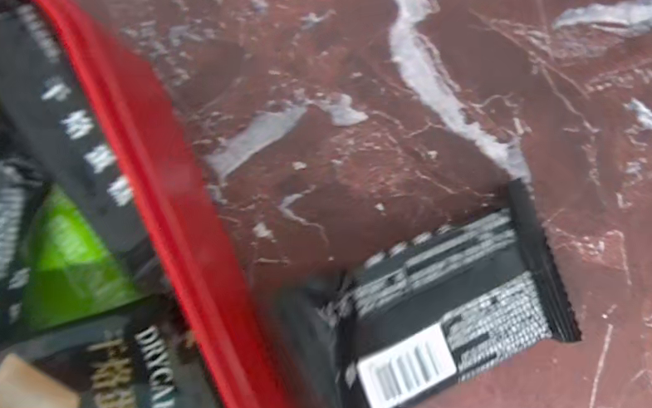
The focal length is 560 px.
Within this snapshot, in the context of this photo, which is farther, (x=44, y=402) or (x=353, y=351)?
(x=353, y=351)

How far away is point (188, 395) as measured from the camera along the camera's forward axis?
13.3 cm

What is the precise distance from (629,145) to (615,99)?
16 millimetres

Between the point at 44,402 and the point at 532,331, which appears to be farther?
the point at 532,331

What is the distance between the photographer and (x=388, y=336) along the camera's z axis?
0.17 metres

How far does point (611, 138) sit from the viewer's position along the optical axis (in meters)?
0.18

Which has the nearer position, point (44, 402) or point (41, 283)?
point (44, 402)

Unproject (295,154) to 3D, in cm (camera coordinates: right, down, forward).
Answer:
(-0.8, -1.4, 18.4)

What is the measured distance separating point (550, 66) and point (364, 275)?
9.3cm

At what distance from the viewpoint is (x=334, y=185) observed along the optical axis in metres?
0.18

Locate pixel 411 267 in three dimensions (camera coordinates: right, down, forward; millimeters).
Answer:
(27, 18, 170)

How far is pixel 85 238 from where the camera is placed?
16.6 cm

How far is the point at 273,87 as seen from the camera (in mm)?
184

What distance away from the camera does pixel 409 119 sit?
0.602ft

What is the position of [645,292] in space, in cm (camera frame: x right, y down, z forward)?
(11.5, 3.0, 18.2)

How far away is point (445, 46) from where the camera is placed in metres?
0.18

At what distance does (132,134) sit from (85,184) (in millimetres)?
15

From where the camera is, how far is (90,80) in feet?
0.42

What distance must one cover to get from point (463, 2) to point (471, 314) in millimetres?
96

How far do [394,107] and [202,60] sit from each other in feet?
0.20

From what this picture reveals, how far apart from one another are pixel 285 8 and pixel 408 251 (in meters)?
0.08
